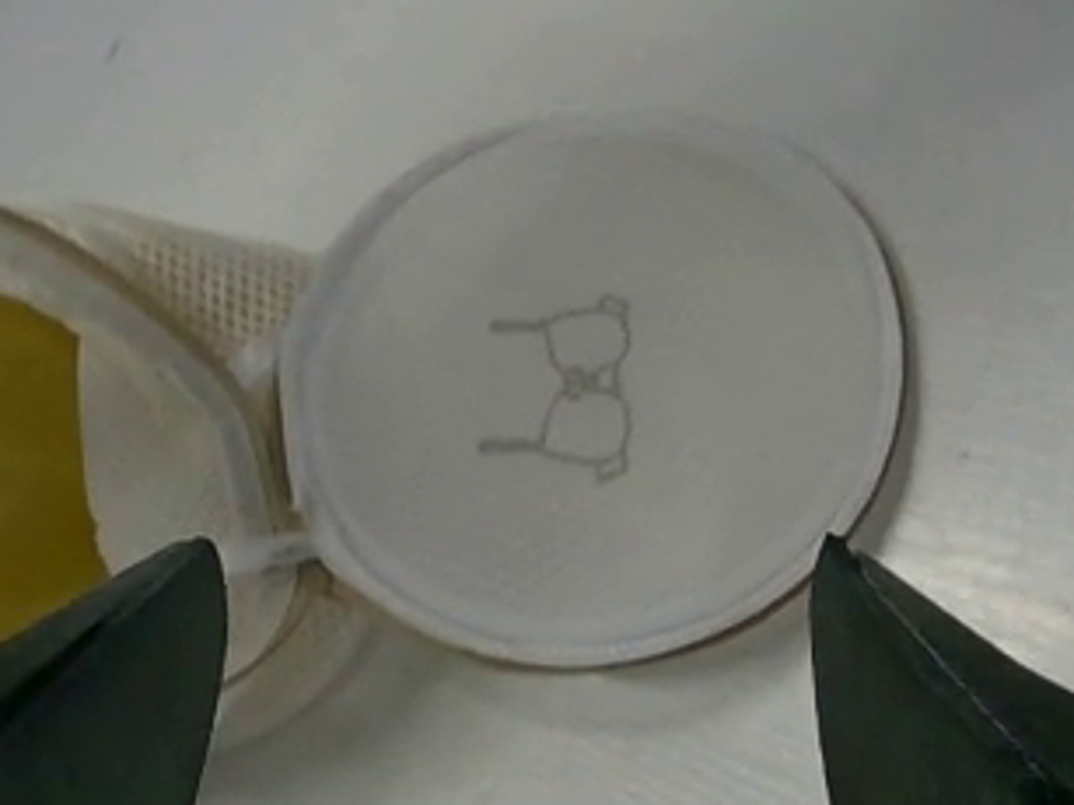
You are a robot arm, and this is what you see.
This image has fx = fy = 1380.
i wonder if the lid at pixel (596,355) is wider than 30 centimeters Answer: no
